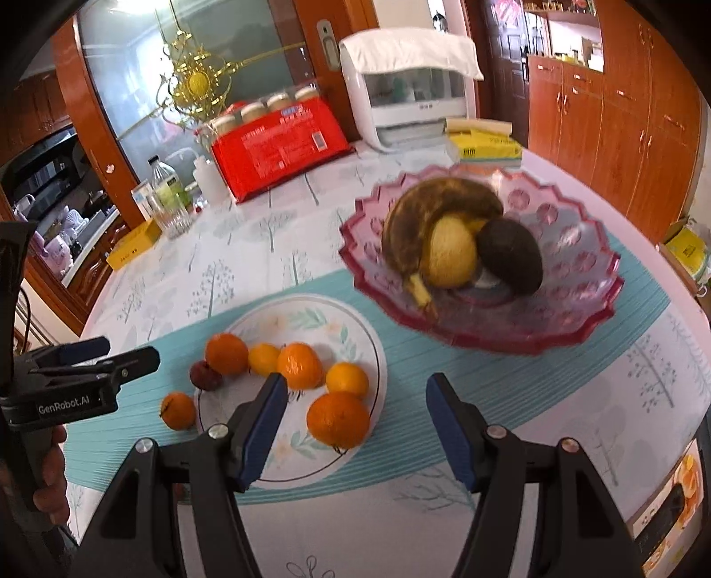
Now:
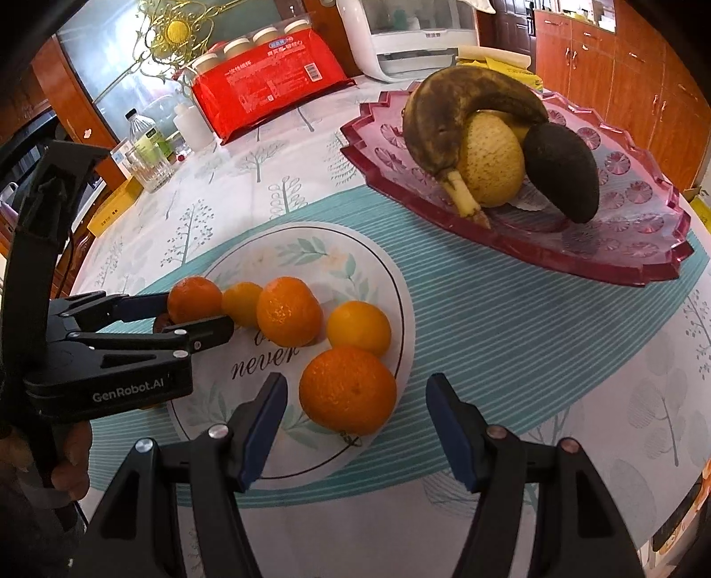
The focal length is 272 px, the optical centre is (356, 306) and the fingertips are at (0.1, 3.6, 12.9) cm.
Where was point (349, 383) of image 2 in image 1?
[338, 411]
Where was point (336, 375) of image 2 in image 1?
[331, 408]
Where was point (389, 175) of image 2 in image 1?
[370, 276]
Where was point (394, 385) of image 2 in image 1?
[370, 418]
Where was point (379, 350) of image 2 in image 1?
[360, 395]
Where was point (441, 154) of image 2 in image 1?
[405, 264]
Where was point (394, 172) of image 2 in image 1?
[377, 267]
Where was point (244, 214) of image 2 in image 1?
[260, 281]
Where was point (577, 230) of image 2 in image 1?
[522, 300]
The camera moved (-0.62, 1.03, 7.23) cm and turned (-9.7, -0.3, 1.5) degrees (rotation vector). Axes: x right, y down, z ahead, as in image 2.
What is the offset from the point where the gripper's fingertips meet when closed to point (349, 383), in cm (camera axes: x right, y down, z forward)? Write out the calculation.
Same point in image 1: (338, 411)
Lens distortion: too large to triangulate
Estimated depth: about 10.9 cm
Right of the camera = (x - centre x) * depth / focal length = (349 - 356) * 10.9 / 272 = -0.3 cm
Down from the camera = (y - centre y) * depth / focal length = (383 - 306) * 10.9 / 272 = 3.1 cm
From the fingertips = (right, down, depth) - fingertips = (-0.3, 3.1, 10.9) - (0.1, 3.6, 12.9) = (-0.4, -0.5, -2.0) cm
Would the fingertips close on that exact spot? yes
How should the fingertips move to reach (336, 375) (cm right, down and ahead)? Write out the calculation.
Same point in image 1: (331, 408)
Lens distortion: too large to triangulate
Estimated depth: about 11.1 cm
Right of the camera = (x - centre x) * depth / focal length = (336 - 356) * 11.1 / 272 = -0.8 cm
Down from the camera = (y - centre y) * depth / focal length = (375 - 306) * 11.1 / 272 = 2.8 cm
From the fingertips = (right, down, depth) - fingertips = (-0.8, 2.8, 11.1) - (0.1, 3.6, 12.9) = (-0.9, -0.8, -1.8) cm
Would the fingertips close on that exact spot? maybe
